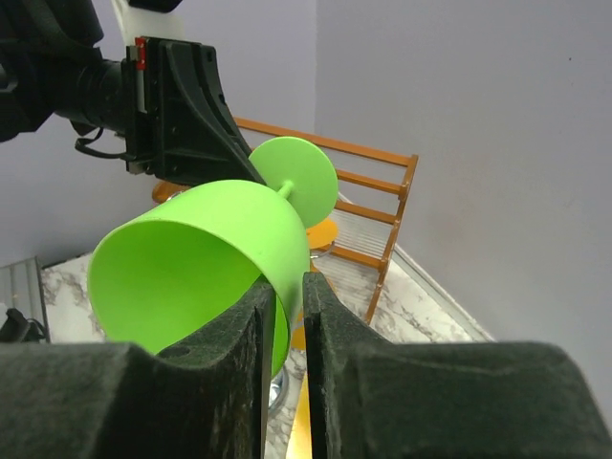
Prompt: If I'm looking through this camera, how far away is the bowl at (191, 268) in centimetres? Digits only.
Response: 19.2

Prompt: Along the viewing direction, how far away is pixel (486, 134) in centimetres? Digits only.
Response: 61.5

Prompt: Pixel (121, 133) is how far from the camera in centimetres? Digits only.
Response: 30.3

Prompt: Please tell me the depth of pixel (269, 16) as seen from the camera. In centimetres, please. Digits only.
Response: 80.6

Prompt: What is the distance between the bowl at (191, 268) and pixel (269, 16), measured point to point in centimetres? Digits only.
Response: 78.1

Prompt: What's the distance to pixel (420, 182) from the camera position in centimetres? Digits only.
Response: 78.0

